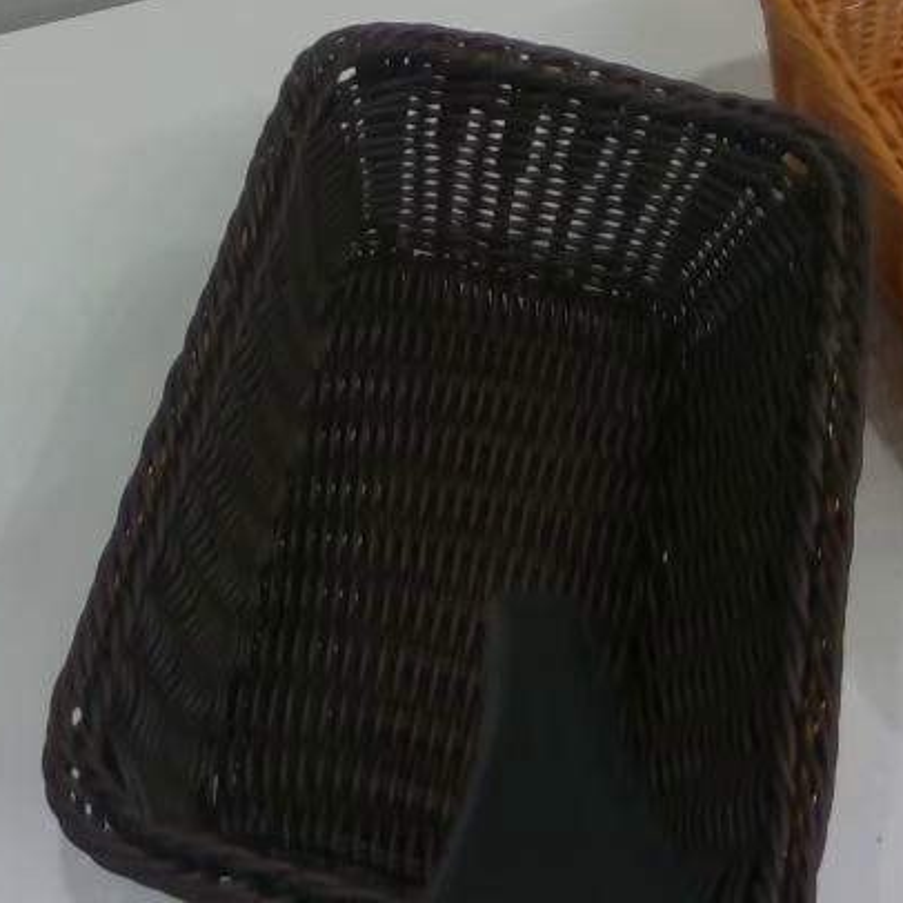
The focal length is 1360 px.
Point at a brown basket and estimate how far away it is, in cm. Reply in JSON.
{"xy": [523, 334], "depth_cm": 52.9}
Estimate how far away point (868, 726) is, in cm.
46.7
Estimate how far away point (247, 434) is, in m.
0.45
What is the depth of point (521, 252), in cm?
54.1
